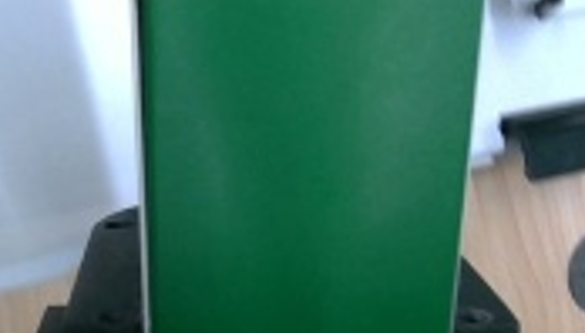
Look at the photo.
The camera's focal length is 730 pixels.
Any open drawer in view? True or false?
false
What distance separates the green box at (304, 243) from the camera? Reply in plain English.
I'd estimate 0.069 m.
